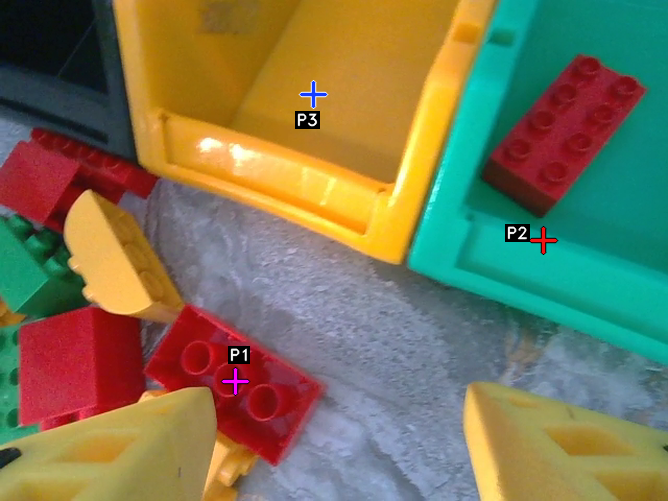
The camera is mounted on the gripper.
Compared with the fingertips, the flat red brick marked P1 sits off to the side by 4.0 centimetres left.
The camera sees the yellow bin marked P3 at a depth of 20.7 centimetres.
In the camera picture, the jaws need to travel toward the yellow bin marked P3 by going up.
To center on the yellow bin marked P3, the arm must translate left.
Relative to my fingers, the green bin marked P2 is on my right.
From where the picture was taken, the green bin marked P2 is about 12.7 centimetres away.
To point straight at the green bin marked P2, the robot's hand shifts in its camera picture up.
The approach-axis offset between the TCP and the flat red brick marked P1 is 5.2 centimetres.
